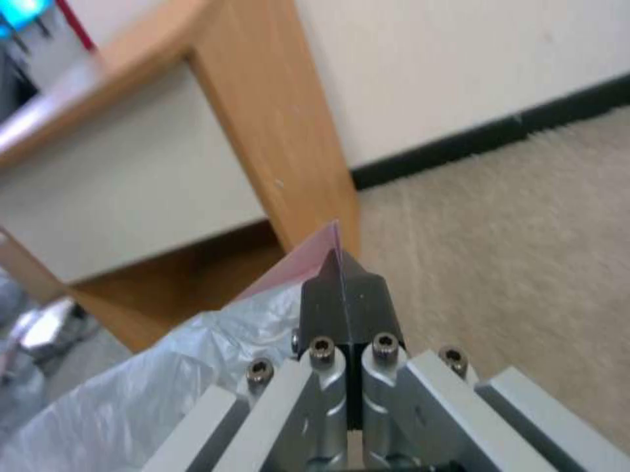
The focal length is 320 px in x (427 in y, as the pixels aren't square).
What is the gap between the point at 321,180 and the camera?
20.93 inches

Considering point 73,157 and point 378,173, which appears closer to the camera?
point 73,157

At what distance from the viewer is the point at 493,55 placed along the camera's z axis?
23.97 inches

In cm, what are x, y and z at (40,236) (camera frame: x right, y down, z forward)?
(-37.5, -0.2, 43.2)

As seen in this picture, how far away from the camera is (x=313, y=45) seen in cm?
61.9

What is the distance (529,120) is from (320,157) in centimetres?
47.0

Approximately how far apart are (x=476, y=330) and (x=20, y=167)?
63.8 cm

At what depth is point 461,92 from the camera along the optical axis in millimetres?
655

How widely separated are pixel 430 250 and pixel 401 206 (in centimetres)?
12.2

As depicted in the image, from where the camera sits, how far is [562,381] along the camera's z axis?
0.427m

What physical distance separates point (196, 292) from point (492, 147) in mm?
704

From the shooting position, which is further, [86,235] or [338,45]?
[338,45]

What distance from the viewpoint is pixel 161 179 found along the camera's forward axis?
1.182 ft

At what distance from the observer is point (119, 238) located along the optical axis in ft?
1.396

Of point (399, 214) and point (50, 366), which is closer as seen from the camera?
point (399, 214)

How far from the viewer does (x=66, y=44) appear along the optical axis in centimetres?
90.9

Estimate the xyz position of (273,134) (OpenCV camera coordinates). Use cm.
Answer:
(-5.2, -9.4, 38.9)
